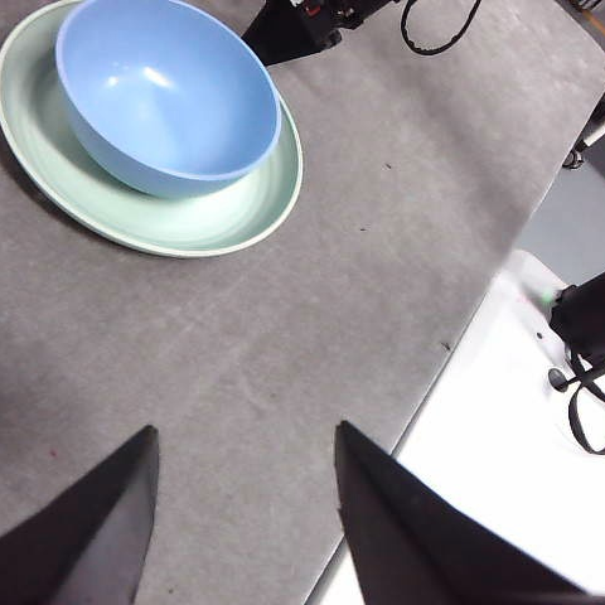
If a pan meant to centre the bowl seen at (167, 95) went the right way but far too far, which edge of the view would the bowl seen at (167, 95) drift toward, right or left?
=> right
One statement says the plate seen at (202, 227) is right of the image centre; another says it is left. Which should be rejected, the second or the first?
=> the first
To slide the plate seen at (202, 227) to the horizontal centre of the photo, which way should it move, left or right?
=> right
